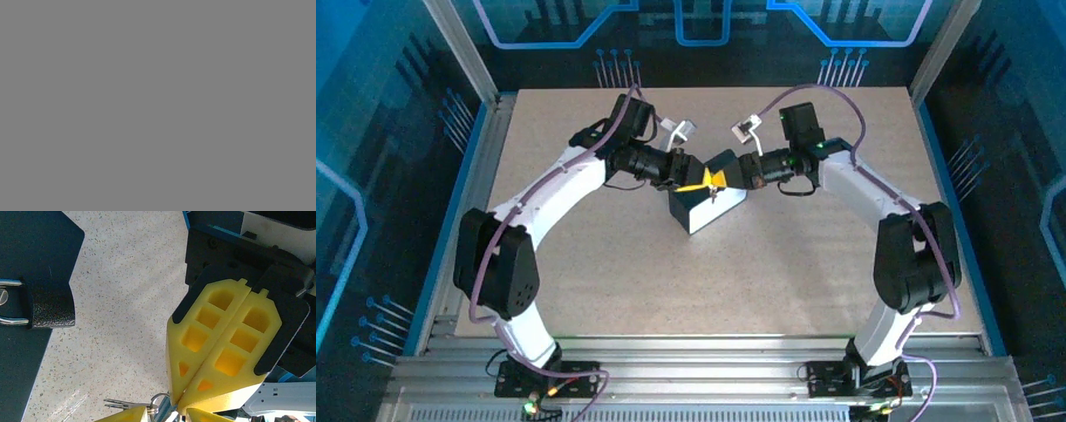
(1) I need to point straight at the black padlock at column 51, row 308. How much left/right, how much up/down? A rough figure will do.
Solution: Left 72 millimeters, up 32 millimeters
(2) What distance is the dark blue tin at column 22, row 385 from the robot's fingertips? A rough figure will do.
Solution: Around 93 millimeters
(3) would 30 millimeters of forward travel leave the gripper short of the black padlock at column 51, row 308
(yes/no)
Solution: Yes
